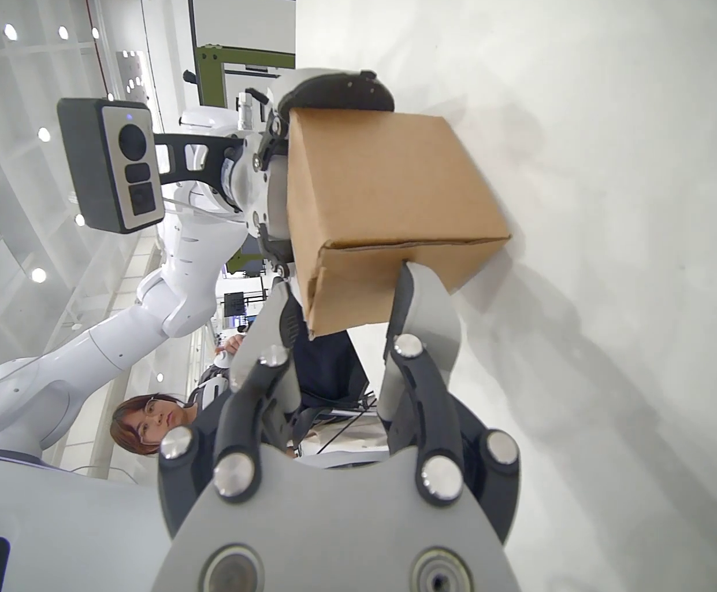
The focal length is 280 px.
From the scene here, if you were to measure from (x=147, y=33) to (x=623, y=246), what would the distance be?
7.987m

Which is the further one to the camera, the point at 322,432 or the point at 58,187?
the point at 58,187

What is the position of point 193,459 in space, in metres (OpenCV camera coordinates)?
(-0.038, 0.037, 0.061)

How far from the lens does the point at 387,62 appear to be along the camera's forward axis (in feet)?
0.584

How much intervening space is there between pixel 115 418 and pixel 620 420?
1.163 meters

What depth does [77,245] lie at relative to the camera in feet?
14.970

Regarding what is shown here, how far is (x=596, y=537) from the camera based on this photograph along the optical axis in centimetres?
9.7

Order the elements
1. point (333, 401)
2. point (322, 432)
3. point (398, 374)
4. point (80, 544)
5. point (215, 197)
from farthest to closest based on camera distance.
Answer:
point (322, 432) → point (333, 401) → point (80, 544) → point (215, 197) → point (398, 374)

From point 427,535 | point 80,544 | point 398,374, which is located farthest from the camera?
point 80,544

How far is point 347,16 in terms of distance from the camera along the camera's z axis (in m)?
0.219

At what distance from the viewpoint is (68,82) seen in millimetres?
4088

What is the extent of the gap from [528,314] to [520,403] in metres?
0.043

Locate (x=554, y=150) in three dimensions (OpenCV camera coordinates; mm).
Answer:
(69, -51, 92)

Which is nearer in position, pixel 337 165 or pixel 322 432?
pixel 337 165

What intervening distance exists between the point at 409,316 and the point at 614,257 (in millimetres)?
66

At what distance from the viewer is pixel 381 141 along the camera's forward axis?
0.121 m

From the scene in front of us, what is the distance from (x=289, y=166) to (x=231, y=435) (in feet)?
0.414

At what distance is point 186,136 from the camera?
18.5 cm

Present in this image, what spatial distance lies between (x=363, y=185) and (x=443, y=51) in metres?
0.095

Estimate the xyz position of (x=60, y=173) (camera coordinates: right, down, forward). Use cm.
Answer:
(-522.3, -213.7, 415.0)

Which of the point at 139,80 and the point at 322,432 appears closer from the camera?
the point at 322,432

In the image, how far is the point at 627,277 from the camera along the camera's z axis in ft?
0.261

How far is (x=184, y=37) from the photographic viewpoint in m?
4.679
